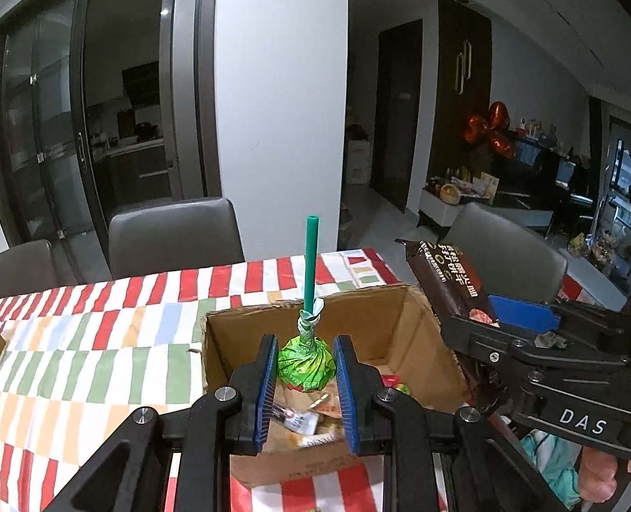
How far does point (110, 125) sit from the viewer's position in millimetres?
2508

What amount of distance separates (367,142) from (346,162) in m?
0.38

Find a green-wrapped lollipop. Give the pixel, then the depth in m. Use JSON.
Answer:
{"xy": [306, 363], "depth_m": 0.104}

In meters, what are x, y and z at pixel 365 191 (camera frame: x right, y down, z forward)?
(0.620, -0.811, 3.335)

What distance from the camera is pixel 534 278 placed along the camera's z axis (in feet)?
1.69

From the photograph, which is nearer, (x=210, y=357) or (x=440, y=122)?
(x=210, y=357)

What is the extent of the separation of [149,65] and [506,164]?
13.163ft

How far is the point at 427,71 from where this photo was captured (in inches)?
75.83

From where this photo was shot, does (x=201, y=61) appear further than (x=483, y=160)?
No

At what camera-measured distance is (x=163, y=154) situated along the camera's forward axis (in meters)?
2.68

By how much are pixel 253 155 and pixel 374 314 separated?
3.541ft

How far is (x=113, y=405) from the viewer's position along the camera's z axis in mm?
273

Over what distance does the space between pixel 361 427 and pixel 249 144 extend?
1259 millimetres

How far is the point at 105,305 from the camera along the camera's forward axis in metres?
0.45

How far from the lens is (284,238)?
145.8 centimetres

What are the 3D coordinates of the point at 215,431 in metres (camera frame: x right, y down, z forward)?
(-0.026, 0.046, 0.058)

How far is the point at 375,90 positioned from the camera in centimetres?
293.0

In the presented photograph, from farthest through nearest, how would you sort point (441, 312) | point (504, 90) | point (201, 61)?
point (504, 90) → point (201, 61) → point (441, 312)

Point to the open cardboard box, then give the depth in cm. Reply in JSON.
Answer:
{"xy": [238, 327], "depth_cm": 26.4}
